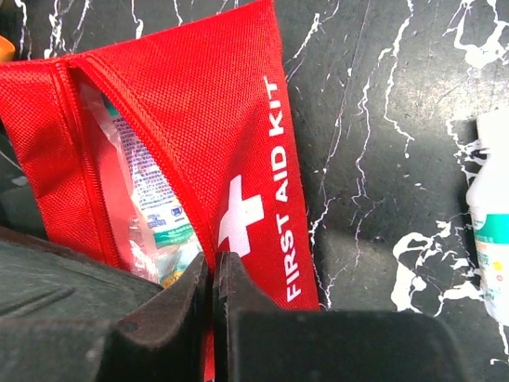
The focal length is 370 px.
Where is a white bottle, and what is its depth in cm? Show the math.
Location: (499, 194)
Edges: (498, 111), (498, 321)
Size in the image = 321 - 111 = 210 px
Actual size ≈ 9.7 cm
Distance from the camera = focal length · actual size / size in the image = 370 · 9.7 / 210 = 17.1 cm
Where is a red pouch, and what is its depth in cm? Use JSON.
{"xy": [198, 87], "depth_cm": 13.5}
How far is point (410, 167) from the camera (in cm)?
20.8
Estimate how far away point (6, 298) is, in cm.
11.8
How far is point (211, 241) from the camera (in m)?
0.13
